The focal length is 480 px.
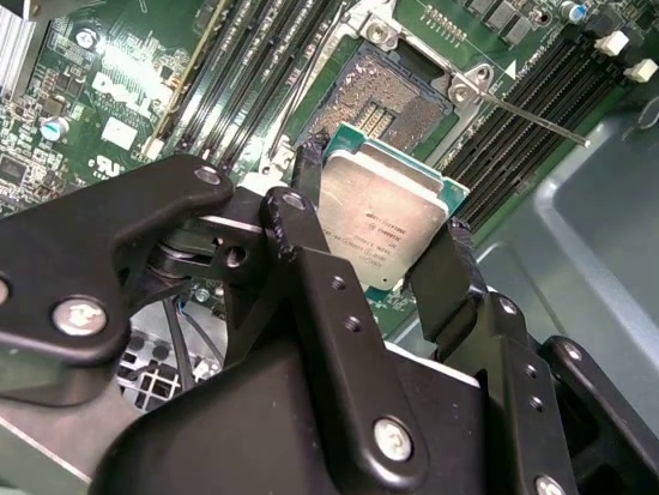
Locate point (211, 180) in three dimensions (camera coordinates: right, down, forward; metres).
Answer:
(-0.026, -0.015, 0.106)

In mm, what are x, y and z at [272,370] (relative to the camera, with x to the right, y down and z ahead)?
(-9, 19, 72)

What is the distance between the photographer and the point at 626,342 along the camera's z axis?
0.541ft

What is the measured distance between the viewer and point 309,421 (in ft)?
0.223

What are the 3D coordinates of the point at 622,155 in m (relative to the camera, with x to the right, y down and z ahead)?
(0.133, -0.042, 0.209)

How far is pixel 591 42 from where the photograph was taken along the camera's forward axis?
0.189 meters

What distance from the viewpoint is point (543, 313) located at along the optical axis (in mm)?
203

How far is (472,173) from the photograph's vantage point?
23.1 cm

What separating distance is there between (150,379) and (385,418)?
0.277 metres

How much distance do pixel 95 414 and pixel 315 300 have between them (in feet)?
0.118

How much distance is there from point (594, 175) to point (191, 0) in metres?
0.195

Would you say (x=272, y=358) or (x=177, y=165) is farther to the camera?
(x=177, y=165)

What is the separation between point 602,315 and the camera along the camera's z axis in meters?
0.178

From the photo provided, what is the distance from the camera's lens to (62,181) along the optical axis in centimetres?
23.2

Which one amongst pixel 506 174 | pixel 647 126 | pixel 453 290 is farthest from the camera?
pixel 506 174

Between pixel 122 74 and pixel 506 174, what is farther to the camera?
pixel 506 174

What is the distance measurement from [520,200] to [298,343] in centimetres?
20.0

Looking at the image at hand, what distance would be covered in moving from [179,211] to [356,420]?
0.178 feet

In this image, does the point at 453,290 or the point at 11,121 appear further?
the point at 11,121

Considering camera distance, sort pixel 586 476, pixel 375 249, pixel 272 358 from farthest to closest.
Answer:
pixel 375 249, pixel 586 476, pixel 272 358

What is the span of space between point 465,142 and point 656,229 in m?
0.089

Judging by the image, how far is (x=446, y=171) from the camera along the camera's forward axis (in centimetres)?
23.2

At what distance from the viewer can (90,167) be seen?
0.228m
